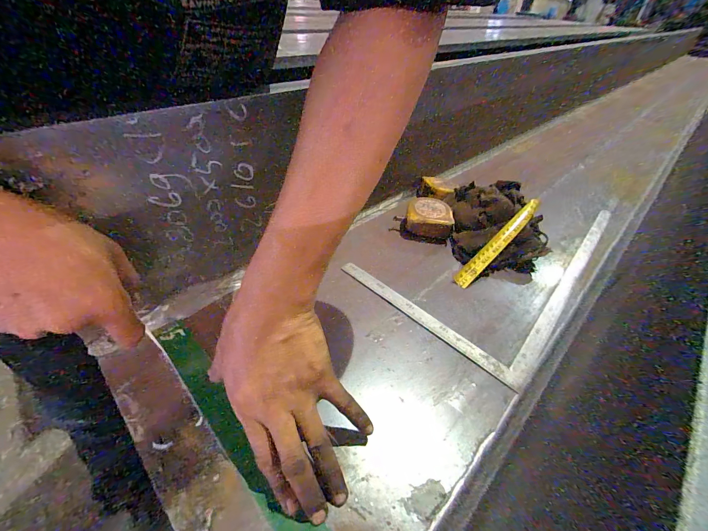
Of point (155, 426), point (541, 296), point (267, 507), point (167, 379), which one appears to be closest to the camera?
point (267, 507)

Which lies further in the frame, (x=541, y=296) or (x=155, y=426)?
(x=541, y=296)

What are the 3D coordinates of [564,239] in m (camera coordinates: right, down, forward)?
(0.373, -0.045, 0.547)

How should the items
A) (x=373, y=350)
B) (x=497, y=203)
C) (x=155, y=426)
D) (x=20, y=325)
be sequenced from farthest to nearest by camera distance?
(x=497, y=203) > (x=373, y=350) > (x=155, y=426) > (x=20, y=325)

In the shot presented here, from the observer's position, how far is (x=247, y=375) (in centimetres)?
23.9

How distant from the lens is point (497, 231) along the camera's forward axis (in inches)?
18.82

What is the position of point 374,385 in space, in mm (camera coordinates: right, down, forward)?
(23, 133, 343)

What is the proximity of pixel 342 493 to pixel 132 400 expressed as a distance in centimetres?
21.1

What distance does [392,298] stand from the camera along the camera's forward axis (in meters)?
0.413

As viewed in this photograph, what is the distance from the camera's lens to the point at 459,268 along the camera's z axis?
1.507ft

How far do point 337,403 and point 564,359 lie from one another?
0.864ft

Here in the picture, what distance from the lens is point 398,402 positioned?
332 mm

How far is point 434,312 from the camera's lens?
40.1 centimetres

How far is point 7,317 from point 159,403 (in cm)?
14.2

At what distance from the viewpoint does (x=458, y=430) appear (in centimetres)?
30.5

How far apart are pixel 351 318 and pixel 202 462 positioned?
202 mm

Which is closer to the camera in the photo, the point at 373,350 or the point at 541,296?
the point at 373,350

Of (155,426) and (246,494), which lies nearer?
(246,494)

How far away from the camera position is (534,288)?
444mm

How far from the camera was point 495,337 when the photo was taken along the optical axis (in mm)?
379

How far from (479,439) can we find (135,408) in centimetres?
32.6

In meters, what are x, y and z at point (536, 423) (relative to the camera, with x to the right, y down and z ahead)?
(0.176, 0.152, 0.298)

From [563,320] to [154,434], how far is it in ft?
1.507
